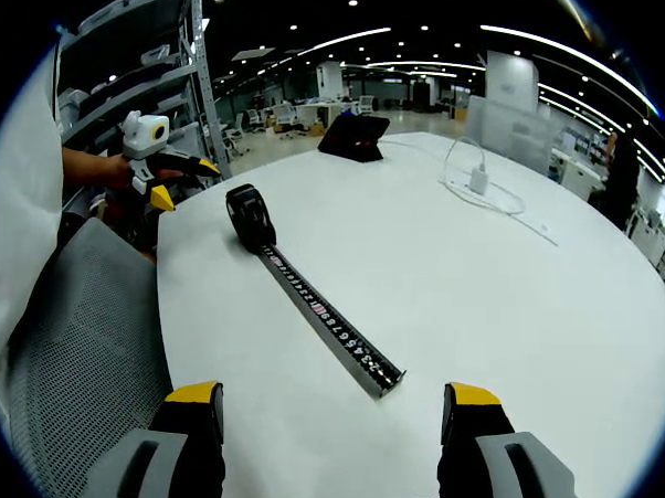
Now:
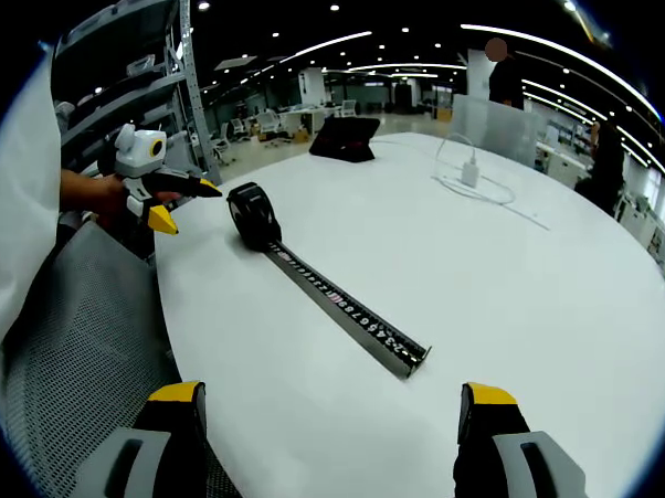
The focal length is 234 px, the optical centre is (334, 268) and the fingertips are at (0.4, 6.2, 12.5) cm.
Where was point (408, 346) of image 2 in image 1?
[384, 366]
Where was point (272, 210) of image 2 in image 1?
[267, 213]
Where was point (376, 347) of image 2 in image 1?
[351, 364]
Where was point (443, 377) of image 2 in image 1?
[416, 398]
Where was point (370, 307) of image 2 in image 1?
[351, 322]
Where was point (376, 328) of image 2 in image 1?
[354, 344]
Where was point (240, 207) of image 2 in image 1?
[235, 209]
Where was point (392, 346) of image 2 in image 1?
[368, 364]
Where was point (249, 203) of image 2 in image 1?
[243, 206]
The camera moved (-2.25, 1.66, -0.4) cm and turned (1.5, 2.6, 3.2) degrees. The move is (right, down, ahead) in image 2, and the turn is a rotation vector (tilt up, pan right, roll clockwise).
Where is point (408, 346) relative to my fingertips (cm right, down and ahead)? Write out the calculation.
In image 1: (384, 366)
Lens distortion: small
With the camera's turn undone = (384, 366) rotated by (-1.5, -2.6, -3.2) degrees = (379, 370)
Shift in x = 379 − 408 = -29 px
Pixels from centre = 379 − 334 = 45 px
Depth = (focal length × move right − pixels from centre × move ahead) ÷ shift = (234 × (-2.25) − 45 × (-0.4)) ÷ (-29) = (-526.5 − (-18)) ÷ (-29) = -508.5 ÷ (-29) = 17.5 cm
Right of the camera ≈ 6.0 cm
Down from the camera ≈ 6.3 cm
From the fingertips = (right, down, depth) − fingertips = (6.0, 6.3, 17.5) − (0.4, 6.2, 12.5) = (5.6, 0.1, 5.0) cm
Between the fingers? no
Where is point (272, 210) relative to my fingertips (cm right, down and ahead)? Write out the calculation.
In image 1: (267, 213)
Lens distortion: small
With the camera's turn undone = (267, 213) rotated by (-1.5, -2.6, -3.2) degrees = (253, 223)
Shift in x = 253 − 272 = -19 px
Pixels from centre = 253 − 334 = -81 px
Depth = (focal length × move right − pixels from centre × move ahead) ÷ shift = (234 × (-2.25) − (-81) × (-0.4)) ÷ (-19) = (-526.5 − 32.4) ÷ (-19) = -558.9 ÷ (-19) = 29.4 cm
Right of the camera ≈ -8.1 cm
Down from the camera ≈ -7.7 cm
From the fingertips = (right, down, depth) − fingertips = (-8.1, -7.7, 29.4) − (0.4, 6.2, 12.5) = (-8.5, -13.9, 16.9) cm
Between the fingers? no
